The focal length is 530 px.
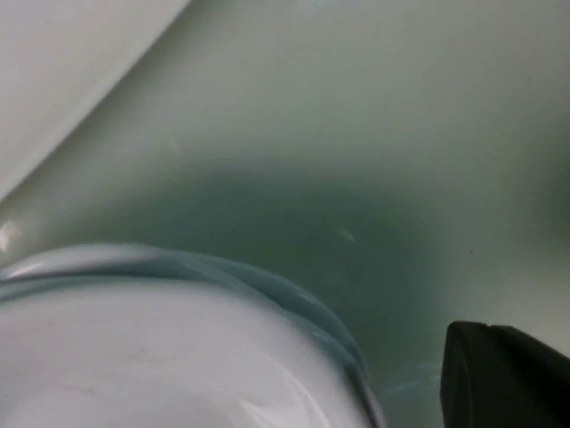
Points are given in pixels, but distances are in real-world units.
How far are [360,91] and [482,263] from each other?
6.3 centimetres

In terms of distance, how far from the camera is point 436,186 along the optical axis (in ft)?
0.503

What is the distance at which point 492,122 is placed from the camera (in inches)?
5.98

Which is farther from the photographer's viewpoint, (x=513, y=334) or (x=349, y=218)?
(x=349, y=218)

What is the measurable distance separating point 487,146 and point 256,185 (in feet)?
0.219

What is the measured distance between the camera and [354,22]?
14.3 cm

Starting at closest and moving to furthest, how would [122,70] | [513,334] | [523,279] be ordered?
[513,334], [122,70], [523,279]

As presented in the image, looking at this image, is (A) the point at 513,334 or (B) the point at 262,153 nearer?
(A) the point at 513,334

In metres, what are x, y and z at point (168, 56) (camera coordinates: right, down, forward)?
(-0.030, -0.040, 0.138)

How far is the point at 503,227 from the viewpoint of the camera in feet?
0.519

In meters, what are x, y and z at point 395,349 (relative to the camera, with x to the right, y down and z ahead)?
(0.033, 0.041, 0.161)

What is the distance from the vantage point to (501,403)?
83mm

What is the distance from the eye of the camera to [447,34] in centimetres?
14.6

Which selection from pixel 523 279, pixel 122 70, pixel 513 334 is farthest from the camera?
pixel 523 279

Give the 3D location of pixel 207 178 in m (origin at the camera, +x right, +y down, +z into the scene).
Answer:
(-0.021, -0.010, 0.145)

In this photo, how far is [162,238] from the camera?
14.6 cm

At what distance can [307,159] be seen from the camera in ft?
0.484

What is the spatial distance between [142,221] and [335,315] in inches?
2.41

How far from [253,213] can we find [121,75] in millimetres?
49

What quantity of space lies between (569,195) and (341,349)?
8.1 cm

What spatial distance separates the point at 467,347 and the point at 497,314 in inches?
2.73

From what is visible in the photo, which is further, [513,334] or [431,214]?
[431,214]

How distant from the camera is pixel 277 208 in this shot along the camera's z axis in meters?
0.149
